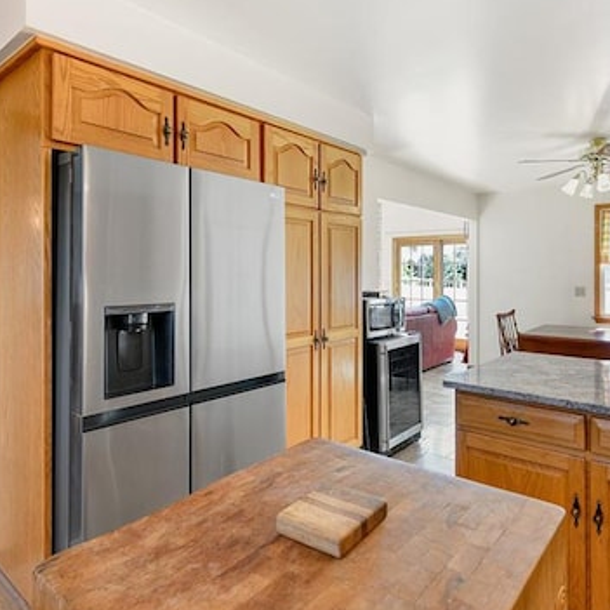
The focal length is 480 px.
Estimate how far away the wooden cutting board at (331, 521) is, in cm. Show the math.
Edges: (275, 517), (381, 523)
Physical size ≈ 19.6 cm
Size in pixels = √((381 − 275)² + (523 − 517)²) = 106 px
Distance = focal length × physical size / size in pixels = 480 × 19.6 / 106 = 88.8 cm
